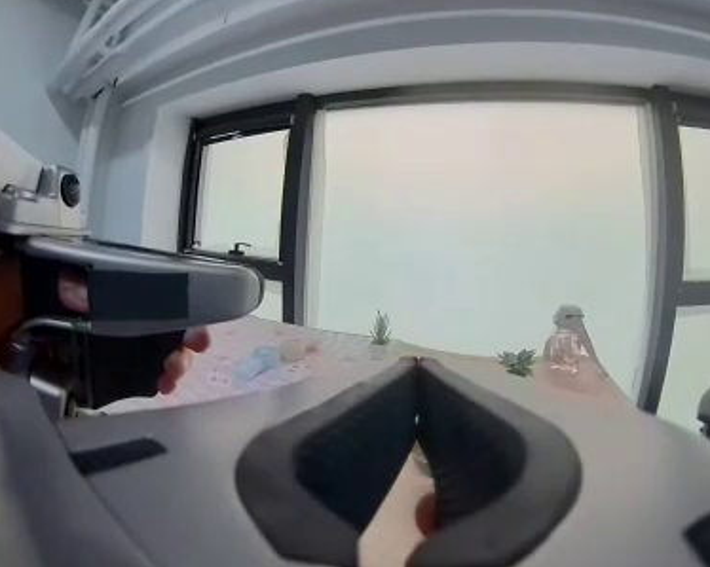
I want to know how far the spot at (583, 6) is from the camera. Measure in inches. Tell me briefly. -> That's 18.9 in.
Along the viewing direction, how far away is the spot at (631, 266)? Measure in inches. Tell me briefly. -> About 33.3 in from the camera.
Is it the spot at (412, 285) or the spot at (570, 340) that's closer to the camera? Tell me briefly. -> The spot at (570, 340), by the look of it.
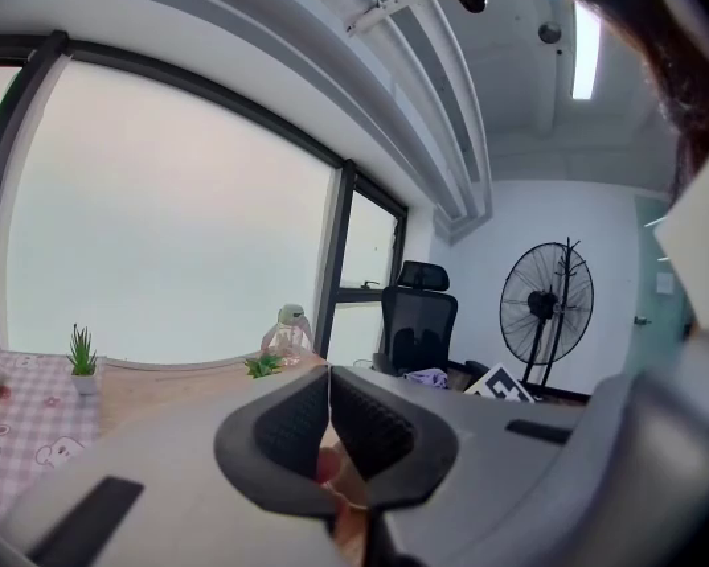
I want to know how far the spot at (168, 358) is from the camera. Measure in inches. Tell me briefly. -> That's 23.9 in.
Along the viewing direction, how far away is the spot at (220, 291)? Measure in inches. Tell me briefly. -> About 30.2 in from the camera.
Is it the spot at (381, 401) or the spot at (494, 317) that's closer to the camera? Tell me briefly. -> The spot at (381, 401), by the look of it.
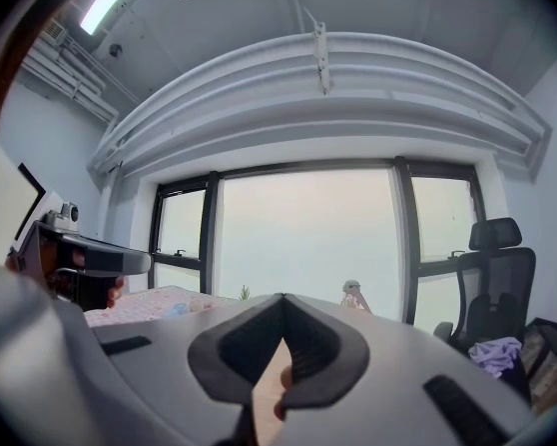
I want to know how far the spot at (342, 233) is from the camera. Measure in inches. Tell me briefly. -> That's 42.9 in.
Along the viewing direction, how far away is the spot at (156, 171)? Measure in inches. Tell me briefly. -> About 51.9 in from the camera.
Is it the spot at (261, 133) or the spot at (267, 103) that's closer to the camera? Tell me briefly. -> The spot at (267, 103), by the look of it.
